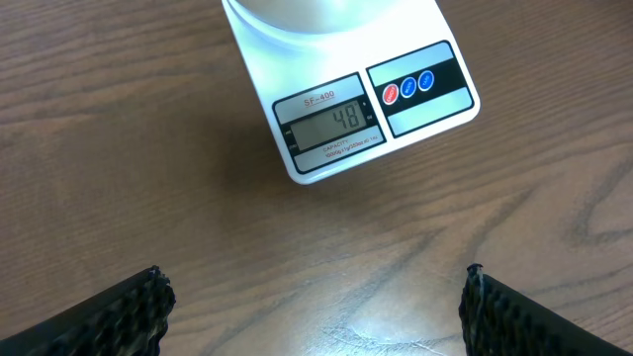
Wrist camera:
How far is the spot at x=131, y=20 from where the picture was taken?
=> I'd estimate 252 millimeters.
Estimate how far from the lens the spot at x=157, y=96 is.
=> 241 millimeters.
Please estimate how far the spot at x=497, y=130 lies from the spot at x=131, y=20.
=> I get 301 millimeters.
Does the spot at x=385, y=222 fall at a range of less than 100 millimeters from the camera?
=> no
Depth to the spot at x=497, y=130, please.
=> Roughly 249 millimeters.
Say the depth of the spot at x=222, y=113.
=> Roughly 240 millimeters.
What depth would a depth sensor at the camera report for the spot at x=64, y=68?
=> Roughly 242 millimeters from the viewpoint.
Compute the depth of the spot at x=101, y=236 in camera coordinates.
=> 221 millimeters from the camera.
